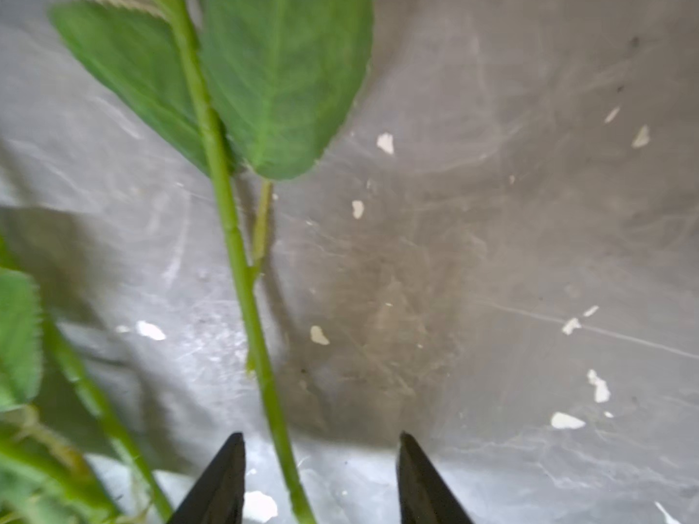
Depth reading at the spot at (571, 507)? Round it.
The estimated depth of the spot at (571, 507) from the camera is 12 cm.
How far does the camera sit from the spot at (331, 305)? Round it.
The distance between the lens and the spot at (331, 305) is 10 cm.
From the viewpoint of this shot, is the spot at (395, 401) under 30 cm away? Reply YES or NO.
YES.
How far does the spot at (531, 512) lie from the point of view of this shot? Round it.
The distance from the camera to the spot at (531, 512) is 12 cm.
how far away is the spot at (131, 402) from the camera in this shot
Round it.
The depth at the spot at (131, 402) is 10 cm.
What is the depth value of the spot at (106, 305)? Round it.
The image puts the spot at (106, 305) at a depth of 10 cm.
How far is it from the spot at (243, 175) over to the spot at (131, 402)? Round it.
Going straight from the spot at (243, 175) to the spot at (131, 402) covers 8 cm.
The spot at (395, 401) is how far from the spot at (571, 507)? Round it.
Taking depth into account, the spot at (571, 507) and the spot at (395, 401) are 7 cm apart.
